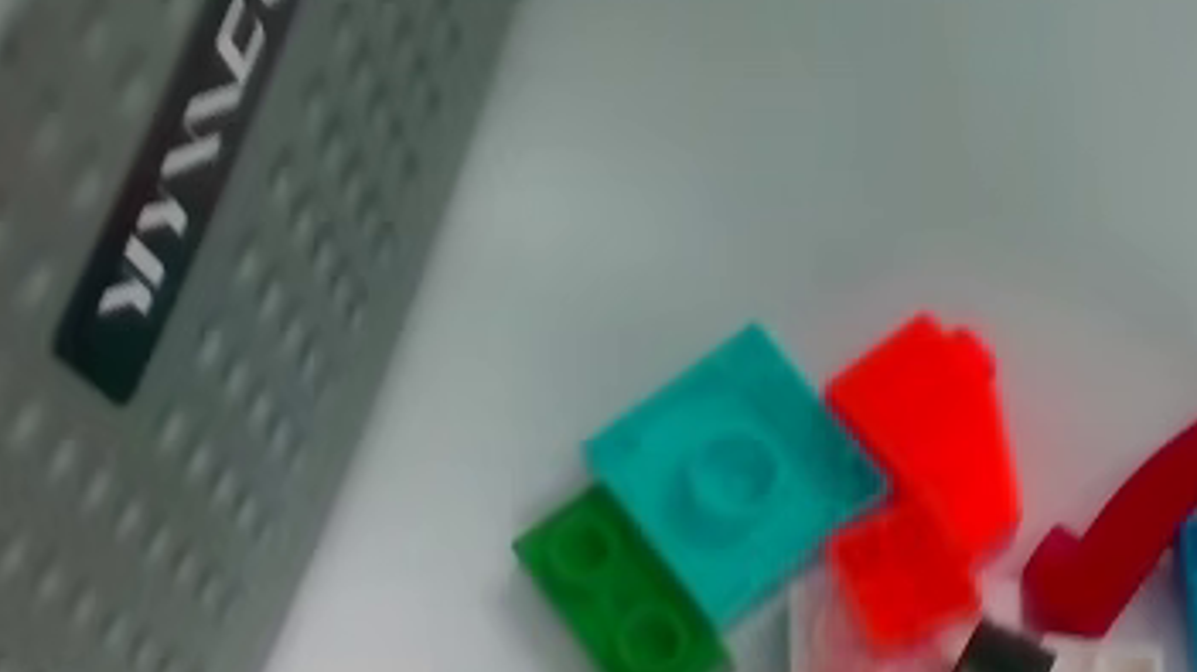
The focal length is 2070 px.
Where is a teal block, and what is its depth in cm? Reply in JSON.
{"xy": [731, 465], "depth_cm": 28.9}
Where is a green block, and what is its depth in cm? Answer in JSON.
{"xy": [588, 557], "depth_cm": 28.5}
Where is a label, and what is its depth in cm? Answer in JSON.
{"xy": [230, 49], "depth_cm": 21.3}
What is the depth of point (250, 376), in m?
0.240
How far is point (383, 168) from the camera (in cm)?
26.7
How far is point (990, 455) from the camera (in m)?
0.284
